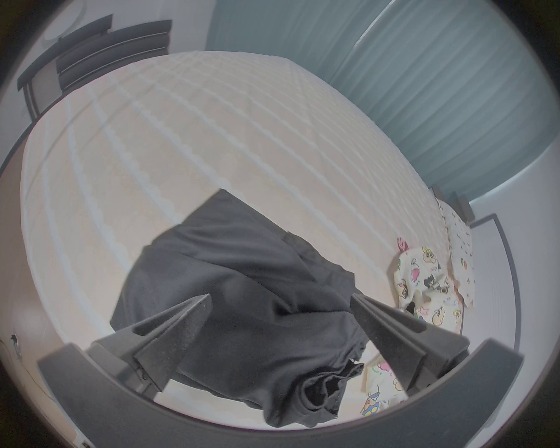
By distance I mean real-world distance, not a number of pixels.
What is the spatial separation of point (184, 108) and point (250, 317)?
0.37 meters

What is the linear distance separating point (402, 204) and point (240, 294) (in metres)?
0.57

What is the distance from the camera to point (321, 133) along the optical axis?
36.7 cm

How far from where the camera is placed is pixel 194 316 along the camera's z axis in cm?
7.1

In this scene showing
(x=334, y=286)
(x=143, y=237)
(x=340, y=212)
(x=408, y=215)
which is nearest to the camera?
(x=143, y=237)

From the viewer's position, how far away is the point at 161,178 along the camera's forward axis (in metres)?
0.17

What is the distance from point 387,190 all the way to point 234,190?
1.520ft

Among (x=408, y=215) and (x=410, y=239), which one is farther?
(x=408, y=215)

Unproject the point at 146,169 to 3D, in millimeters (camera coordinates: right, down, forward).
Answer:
(-182, -75, 160)

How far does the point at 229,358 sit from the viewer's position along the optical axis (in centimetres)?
11.4

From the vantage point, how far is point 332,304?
17.7 cm

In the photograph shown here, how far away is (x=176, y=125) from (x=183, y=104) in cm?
7.7

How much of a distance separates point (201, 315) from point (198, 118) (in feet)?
1.01

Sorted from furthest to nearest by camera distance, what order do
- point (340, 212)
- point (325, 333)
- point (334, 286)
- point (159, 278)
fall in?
point (340, 212), point (334, 286), point (325, 333), point (159, 278)

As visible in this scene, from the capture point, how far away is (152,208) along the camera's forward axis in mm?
150

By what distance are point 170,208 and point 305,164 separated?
0.24 m

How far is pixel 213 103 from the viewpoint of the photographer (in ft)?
0.83

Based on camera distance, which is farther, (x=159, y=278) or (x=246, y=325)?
(x=246, y=325)

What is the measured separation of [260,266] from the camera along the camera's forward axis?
0.534ft

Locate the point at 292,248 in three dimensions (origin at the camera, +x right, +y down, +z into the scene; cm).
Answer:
(1.7, 3.0, 18.0)

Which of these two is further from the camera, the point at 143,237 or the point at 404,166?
the point at 404,166

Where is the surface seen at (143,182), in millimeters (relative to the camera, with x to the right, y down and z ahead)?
(-178, -55, 153)

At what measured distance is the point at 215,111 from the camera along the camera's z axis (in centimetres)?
24.7
